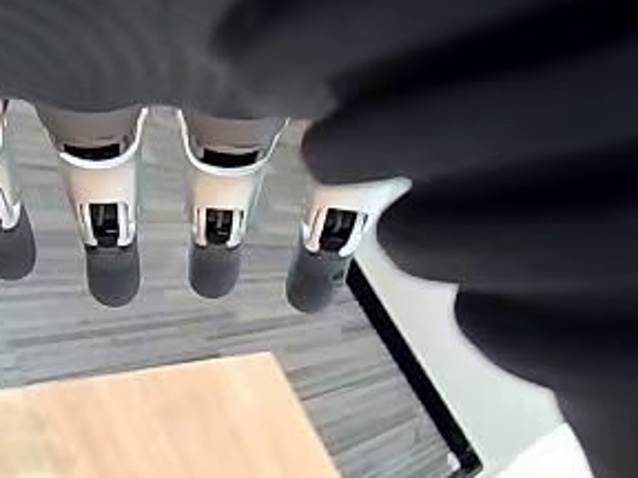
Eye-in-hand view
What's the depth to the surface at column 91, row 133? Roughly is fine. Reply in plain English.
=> Measured from the camera, the surface at column 91, row 133 is 13 cm away.
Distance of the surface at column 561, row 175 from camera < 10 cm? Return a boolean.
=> True
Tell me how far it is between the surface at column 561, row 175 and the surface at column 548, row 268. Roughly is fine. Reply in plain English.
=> A straight line from the surface at column 561, row 175 to the surface at column 548, row 268 would be 1 cm long.
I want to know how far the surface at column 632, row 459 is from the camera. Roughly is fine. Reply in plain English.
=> The estimated depth of the surface at column 632, row 459 from the camera is 7 cm.
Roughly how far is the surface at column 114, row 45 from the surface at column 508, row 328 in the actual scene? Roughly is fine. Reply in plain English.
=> Measured point to point, the surface at column 114, row 45 and the surface at column 508, row 328 are 6 cm apart.
